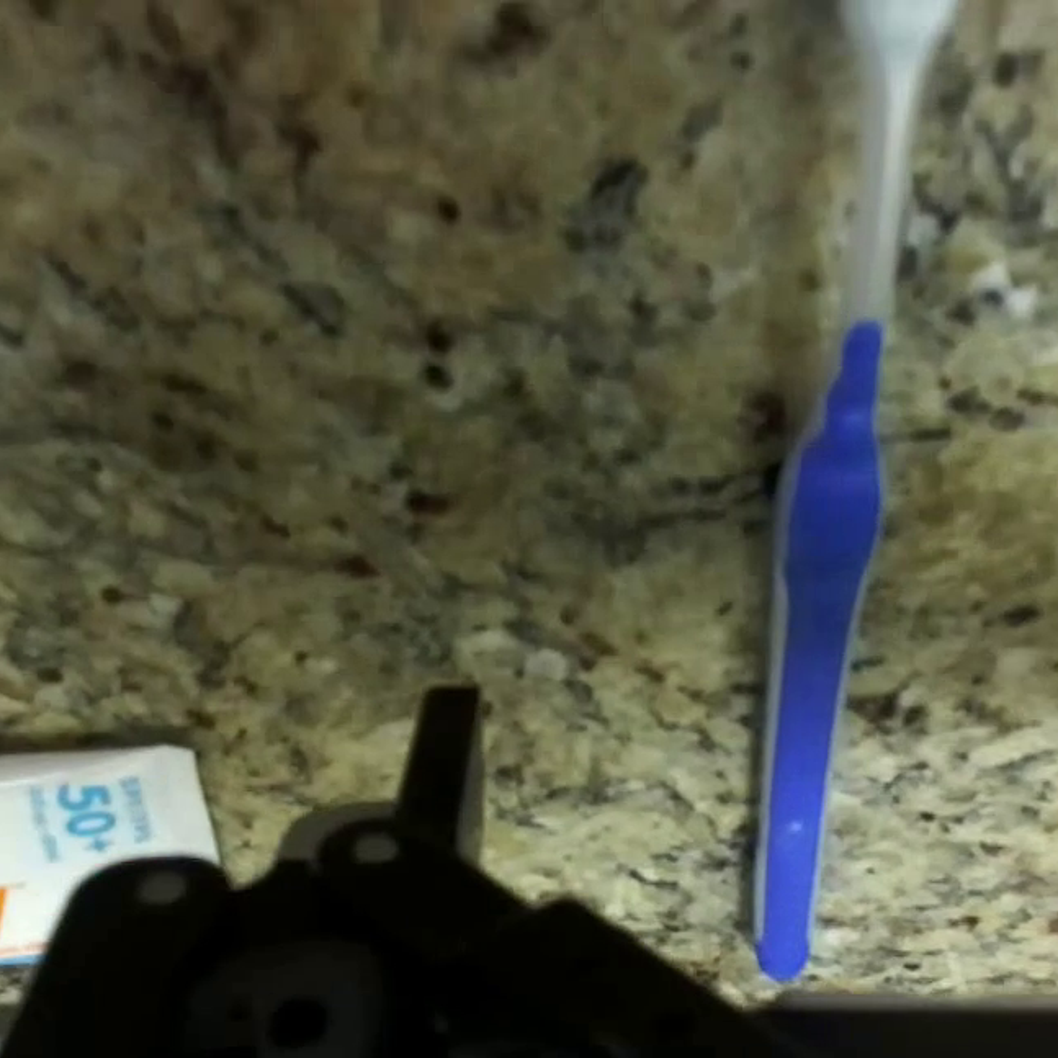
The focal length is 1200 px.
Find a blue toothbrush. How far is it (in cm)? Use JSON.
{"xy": [829, 524], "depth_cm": 14.4}
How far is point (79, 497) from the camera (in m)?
0.16
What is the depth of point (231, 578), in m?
0.17
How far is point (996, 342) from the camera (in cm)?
13.9
